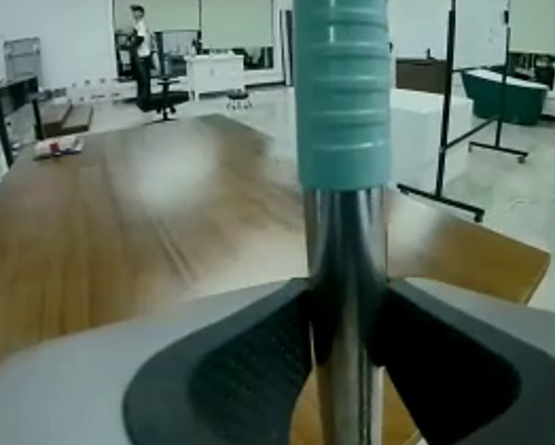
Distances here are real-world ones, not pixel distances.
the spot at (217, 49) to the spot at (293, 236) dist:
5.49 m.
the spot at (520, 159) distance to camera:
2.24 m.
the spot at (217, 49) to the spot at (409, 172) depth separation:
3.00 m.
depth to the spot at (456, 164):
2.11 m.
